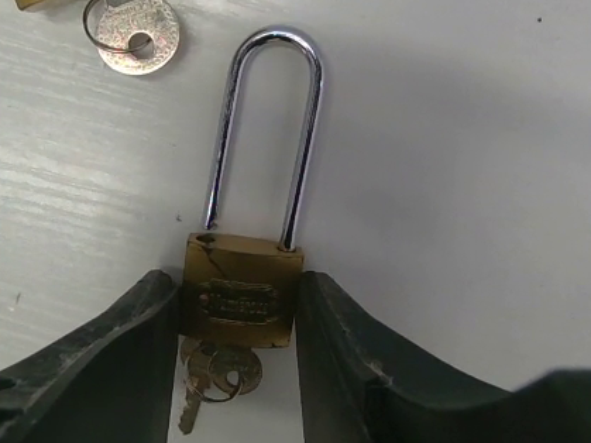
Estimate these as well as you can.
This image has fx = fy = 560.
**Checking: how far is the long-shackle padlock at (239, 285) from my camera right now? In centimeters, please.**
14.1 centimeters

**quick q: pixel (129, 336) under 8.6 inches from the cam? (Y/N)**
Y

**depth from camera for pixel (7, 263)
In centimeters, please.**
14.3 centimeters

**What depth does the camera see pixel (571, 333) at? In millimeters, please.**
165 millimeters

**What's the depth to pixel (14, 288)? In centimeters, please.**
14.5 centimeters

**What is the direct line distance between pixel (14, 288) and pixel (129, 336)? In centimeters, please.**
7.3 centimeters

